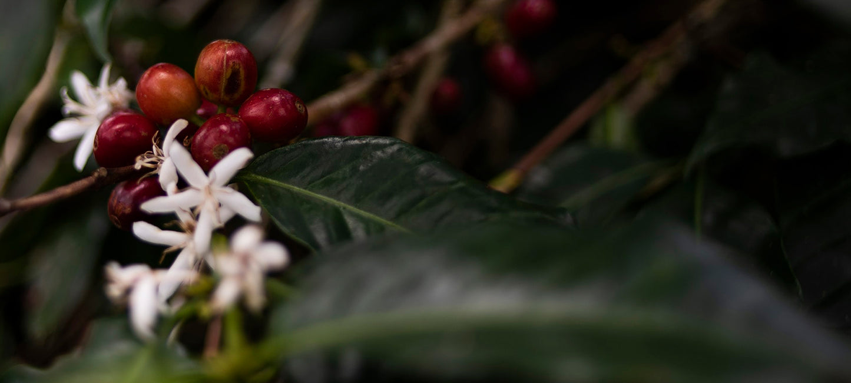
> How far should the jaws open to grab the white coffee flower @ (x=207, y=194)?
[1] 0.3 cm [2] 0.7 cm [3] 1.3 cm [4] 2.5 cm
[4] 2.5 cm
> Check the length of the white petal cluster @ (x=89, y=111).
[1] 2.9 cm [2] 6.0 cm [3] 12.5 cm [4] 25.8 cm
[1] 2.9 cm
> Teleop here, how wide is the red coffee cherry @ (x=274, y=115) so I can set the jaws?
1.6 cm.
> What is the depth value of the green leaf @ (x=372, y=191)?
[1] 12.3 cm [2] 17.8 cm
[1] 12.3 cm
